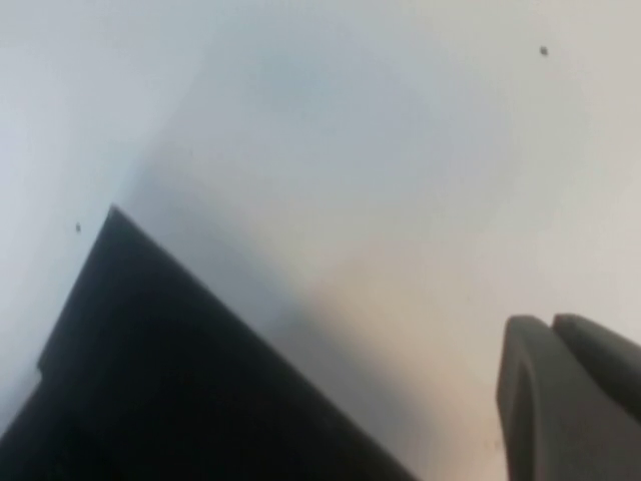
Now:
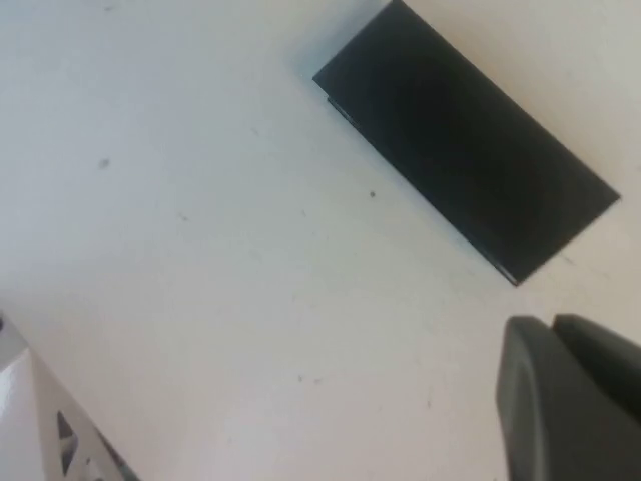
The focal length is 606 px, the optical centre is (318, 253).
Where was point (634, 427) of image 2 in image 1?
on the gripper
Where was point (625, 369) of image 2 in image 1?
on the gripper
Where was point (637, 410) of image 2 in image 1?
on the gripper
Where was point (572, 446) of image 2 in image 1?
on the gripper
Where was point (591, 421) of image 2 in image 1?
on the gripper
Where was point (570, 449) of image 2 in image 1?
on the gripper
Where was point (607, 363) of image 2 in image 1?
on the gripper
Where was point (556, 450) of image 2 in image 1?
on the gripper
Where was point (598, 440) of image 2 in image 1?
on the gripper
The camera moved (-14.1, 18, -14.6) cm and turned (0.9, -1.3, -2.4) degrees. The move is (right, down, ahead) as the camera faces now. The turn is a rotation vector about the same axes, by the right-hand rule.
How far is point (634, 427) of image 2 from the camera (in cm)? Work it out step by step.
Match in image 1: it moves with the camera, so can't triangulate
Depth by eye ~ 7.1 cm
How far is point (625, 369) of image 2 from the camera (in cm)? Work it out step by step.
Match in image 1: it moves with the camera, so can't triangulate
Depth by eye ~ 9.0 cm
